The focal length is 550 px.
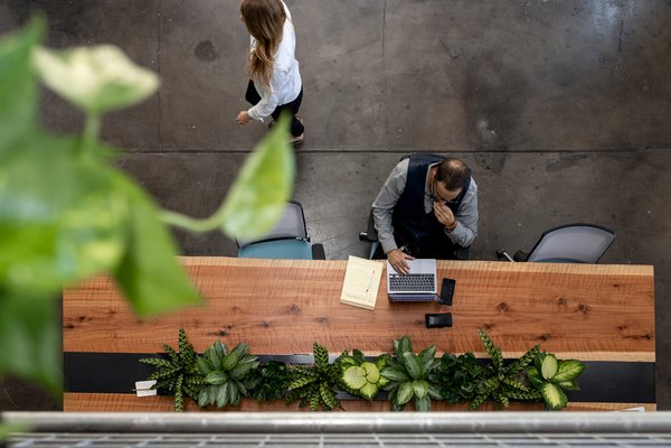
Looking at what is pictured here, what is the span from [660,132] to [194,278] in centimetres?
349

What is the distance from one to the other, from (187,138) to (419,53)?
1840 mm

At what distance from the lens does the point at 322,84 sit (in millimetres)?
4070

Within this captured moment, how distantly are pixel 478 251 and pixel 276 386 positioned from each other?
6.27 feet

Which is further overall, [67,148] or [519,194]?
[519,194]

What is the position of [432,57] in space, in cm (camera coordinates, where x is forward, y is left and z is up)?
(411, -72, 124)

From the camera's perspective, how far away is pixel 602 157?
4.06 meters

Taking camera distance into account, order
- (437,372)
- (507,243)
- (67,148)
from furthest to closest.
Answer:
(507,243)
(437,372)
(67,148)

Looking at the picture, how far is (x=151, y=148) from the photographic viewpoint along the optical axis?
404 cm

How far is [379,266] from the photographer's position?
3.06 meters

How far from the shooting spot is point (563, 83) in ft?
13.5

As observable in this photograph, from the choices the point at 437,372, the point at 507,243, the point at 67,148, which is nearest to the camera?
the point at 67,148

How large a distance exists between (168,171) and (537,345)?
275cm

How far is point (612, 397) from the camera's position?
2951mm

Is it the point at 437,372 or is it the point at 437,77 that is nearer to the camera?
the point at 437,372

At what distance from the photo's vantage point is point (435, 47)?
4.12 metres

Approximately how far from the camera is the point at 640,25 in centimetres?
414

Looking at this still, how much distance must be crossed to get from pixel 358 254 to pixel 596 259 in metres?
1.59

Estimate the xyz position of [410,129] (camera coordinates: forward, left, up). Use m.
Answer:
(4.07, -0.56, 0.70)

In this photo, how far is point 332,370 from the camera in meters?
2.84

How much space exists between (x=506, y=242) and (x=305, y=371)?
1.94m

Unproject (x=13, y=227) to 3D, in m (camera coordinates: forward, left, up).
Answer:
(0.38, 0.22, 0.00)

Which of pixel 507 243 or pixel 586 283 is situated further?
pixel 507 243
